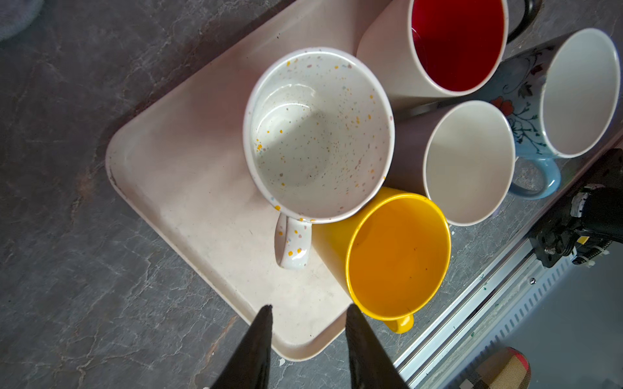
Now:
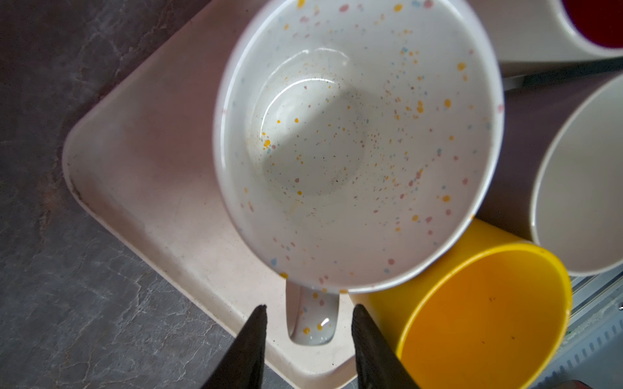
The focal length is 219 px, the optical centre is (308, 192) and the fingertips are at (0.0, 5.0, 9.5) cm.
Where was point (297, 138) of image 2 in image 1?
[281, 144]
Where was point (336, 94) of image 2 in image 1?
[308, 114]
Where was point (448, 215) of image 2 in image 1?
[373, 179]
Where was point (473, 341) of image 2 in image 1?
[404, 278]
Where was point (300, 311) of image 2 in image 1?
[286, 240]
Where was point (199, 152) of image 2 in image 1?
[208, 152]
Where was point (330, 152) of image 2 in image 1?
[305, 155]
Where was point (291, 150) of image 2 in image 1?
[277, 152]
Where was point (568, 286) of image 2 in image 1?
[445, 223]
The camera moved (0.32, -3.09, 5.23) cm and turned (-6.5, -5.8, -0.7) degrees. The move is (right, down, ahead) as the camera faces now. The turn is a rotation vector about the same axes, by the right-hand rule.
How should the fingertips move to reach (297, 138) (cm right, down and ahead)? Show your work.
In image 1: (281, 144)
Lens distortion: small, but non-square pixels can throw off triangulation
Depth ≈ 13.1 cm
Right of the camera ≈ -0.7 cm
Down from the camera ≈ -3.0 cm
From the fingertips = (right, down, depth) − fingertips = (-0.7, -3.0, 13.1) − (0.0, 5.0, 9.5) = (-0.7, -8.0, 3.6) cm
Would closing now pinch that exact spot? no
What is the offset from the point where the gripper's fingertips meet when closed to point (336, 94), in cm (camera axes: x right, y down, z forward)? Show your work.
In image 1: (308, 114)
Lens distortion: small, but non-square pixels can throw off triangulation
Depth ≈ 11.8 cm
Right of the camera ≈ 1.5 cm
Down from the camera ≈ -5.0 cm
From the fingertips = (right, down, depth) − fingertips = (1.5, -5.0, 11.8) − (0.0, 5.0, 9.5) = (1.5, -10.0, 2.3) cm
Would closing now pinch that exact spot? no
